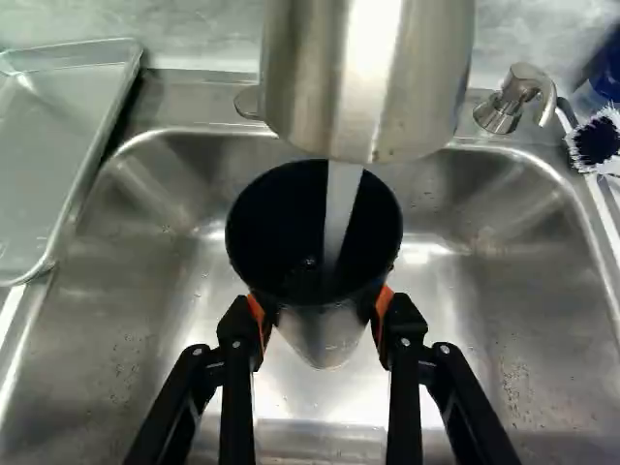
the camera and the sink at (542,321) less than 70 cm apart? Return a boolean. true
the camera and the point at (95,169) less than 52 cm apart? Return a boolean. true
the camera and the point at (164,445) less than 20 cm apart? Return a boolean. true
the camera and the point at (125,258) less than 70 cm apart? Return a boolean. true
